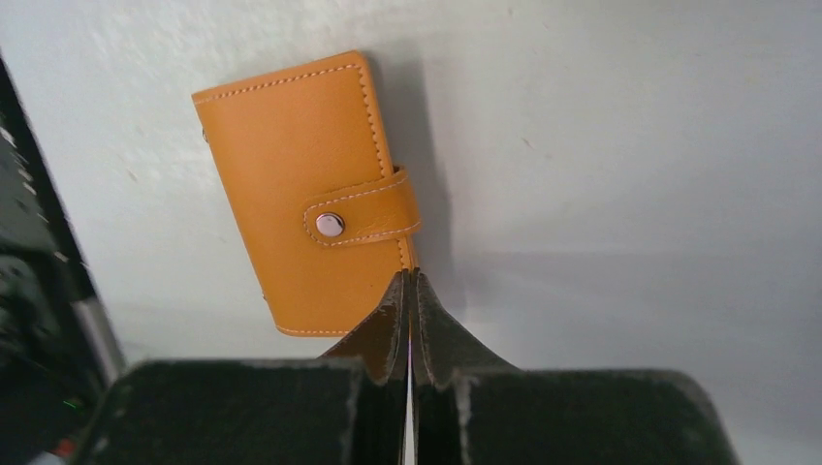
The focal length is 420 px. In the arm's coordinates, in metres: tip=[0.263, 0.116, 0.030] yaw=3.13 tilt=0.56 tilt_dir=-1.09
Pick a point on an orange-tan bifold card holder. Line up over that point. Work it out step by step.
Orange-tan bifold card holder: at (318, 189)
Spot straight below the gripper: (425, 254)
Offset right in the picture: about -0.034 m
Offset up in the picture: about 0.031 m
Picture right, in the arm's axes = (cos(yaw), sin(yaw)) = (cos(3.13), sin(3.13)) = (-1.000, 0.012)
Picture up, in the arm's axes = (-sin(yaw), cos(yaw)) = (-0.012, -1.000)
Move = offset right * picture right + offset up * picture up = -0.034 * (-1.000, 0.012) + 0.031 * (-0.012, -1.000) = (0.034, -0.031) m
Target = tip + move = (0.263, 0.116) + (0.034, -0.031) = (0.297, 0.085) m
Length of the move = sqrt(0.034^2 + (-0.031)^2) = 0.046 m
Lined up to begin with (within 0.02 m)? 0.046 >= 0.02, so no
